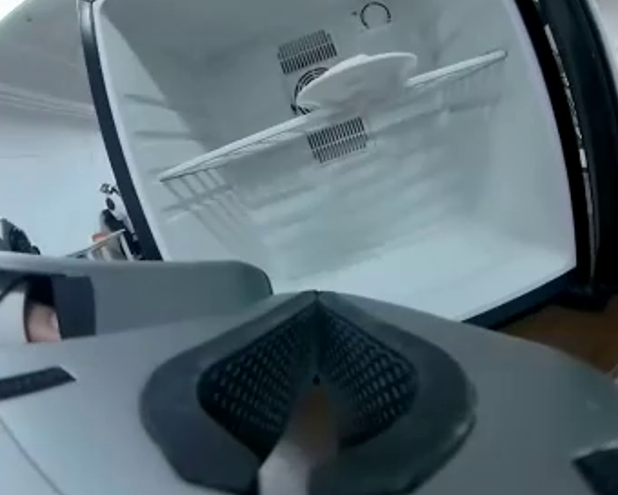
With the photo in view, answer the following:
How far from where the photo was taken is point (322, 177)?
0.417 m

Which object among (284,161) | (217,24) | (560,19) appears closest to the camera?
(560,19)

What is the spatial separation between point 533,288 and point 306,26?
44.9 cm

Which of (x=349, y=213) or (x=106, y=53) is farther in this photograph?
(x=349, y=213)

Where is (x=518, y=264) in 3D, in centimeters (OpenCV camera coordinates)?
(21.3, 3.0, 24.8)

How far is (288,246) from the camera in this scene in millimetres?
461

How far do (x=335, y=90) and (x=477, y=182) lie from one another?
0.902 feet

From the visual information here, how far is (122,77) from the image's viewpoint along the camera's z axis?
21.1 cm

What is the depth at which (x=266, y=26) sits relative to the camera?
310 mm

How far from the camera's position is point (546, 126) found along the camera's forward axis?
0.173m

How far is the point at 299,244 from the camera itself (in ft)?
1.503

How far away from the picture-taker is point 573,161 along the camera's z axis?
0.578 feet

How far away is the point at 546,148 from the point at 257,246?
40.1cm

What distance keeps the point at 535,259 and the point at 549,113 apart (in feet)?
0.477

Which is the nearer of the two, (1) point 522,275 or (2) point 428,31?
(1) point 522,275

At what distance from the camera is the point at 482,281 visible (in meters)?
0.260

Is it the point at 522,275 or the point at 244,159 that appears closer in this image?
the point at 522,275

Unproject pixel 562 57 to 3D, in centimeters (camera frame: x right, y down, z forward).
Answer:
(20.0, -13.1, 12.8)

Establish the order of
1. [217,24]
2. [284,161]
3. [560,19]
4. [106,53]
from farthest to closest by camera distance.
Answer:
[284,161]
[217,24]
[106,53]
[560,19]

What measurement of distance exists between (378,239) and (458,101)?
24.1 cm

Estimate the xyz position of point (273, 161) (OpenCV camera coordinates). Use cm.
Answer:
(-5.7, -13.3, 41.6)

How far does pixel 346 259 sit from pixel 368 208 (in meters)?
0.088

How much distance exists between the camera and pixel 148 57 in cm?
24.6
